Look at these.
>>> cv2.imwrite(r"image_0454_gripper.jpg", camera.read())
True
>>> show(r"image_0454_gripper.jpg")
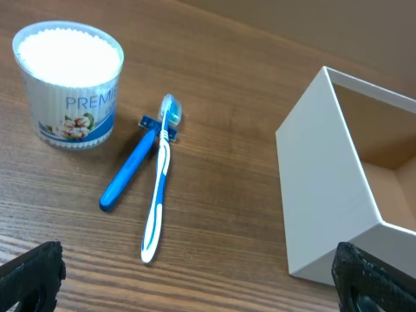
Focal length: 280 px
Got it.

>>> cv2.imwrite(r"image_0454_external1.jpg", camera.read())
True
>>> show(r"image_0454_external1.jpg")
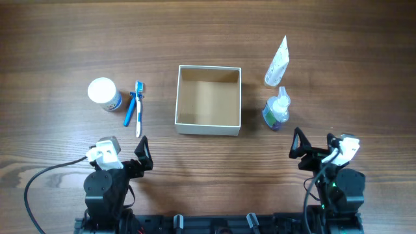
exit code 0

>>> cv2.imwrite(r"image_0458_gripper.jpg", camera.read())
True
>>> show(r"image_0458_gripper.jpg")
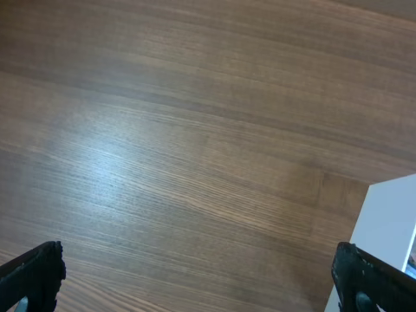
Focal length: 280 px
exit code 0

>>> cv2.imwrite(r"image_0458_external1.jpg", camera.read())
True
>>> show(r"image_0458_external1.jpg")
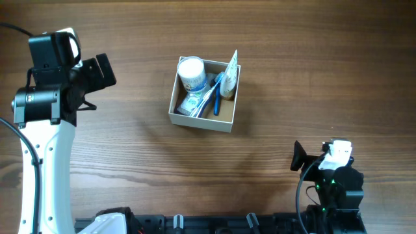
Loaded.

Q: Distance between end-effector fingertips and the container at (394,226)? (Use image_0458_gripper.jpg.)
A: approximately 11.0 inches
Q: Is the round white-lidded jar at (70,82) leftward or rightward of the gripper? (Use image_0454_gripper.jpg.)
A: left
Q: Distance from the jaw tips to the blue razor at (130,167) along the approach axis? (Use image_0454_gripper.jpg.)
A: approximately 5.9 inches
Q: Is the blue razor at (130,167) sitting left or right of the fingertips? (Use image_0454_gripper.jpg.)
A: left
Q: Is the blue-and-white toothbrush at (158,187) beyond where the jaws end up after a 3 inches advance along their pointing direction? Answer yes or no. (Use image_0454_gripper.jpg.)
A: yes
